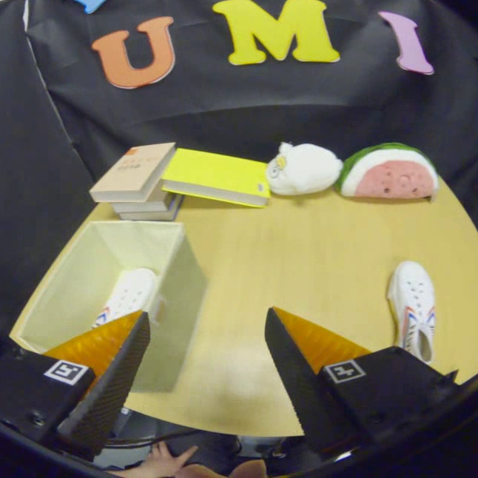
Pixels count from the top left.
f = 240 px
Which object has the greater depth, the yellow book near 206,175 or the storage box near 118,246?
yellow book
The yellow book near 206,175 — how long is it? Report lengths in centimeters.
25.4
